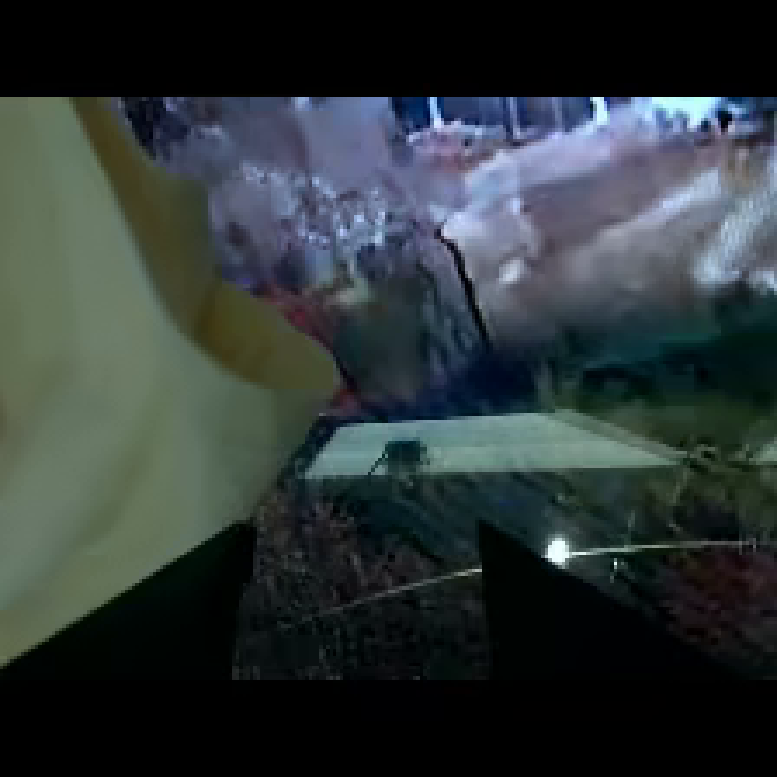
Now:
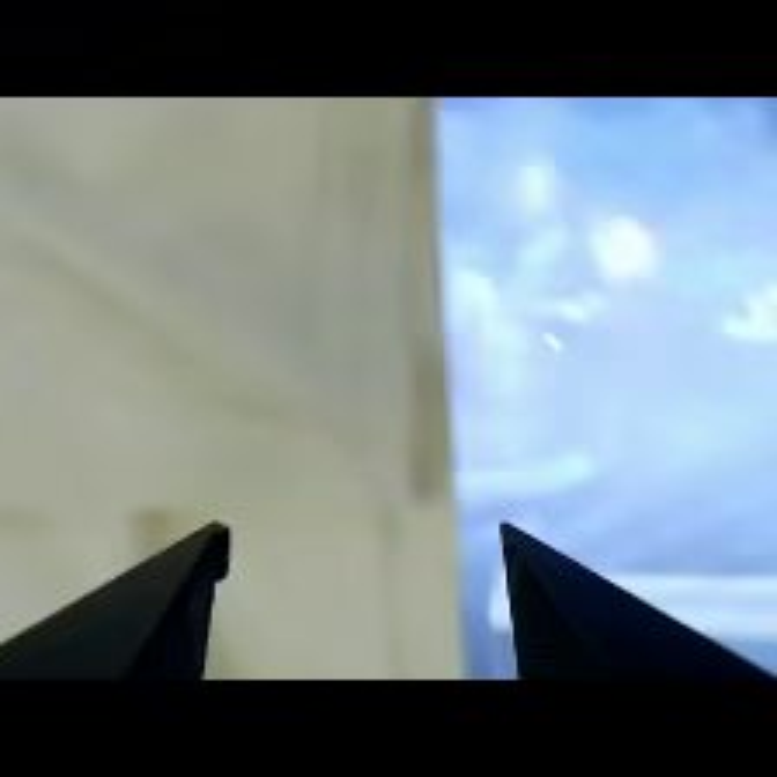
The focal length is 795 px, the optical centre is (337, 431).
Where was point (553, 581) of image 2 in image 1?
on the gripper
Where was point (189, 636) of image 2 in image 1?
on the gripper
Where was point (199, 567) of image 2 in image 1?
on the gripper
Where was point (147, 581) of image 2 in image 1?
on the gripper
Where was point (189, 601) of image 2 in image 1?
on the gripper
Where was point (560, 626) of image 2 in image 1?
on the gripper
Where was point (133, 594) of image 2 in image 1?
on the gripper
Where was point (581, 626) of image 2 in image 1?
on the gripper
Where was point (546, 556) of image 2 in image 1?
on the gripper
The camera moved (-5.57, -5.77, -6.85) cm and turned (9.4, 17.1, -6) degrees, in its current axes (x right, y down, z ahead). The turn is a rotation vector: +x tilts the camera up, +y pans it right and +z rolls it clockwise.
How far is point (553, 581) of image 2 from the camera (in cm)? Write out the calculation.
Same point in image 1: it moves with the camera, so can't triangulate
Estimated depth ≈ 13.6 cm
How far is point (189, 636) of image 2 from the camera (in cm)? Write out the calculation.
Same point in image 1: it moves with the camera, so can't triangulate
Estimated depth ≈ 14.2 cm
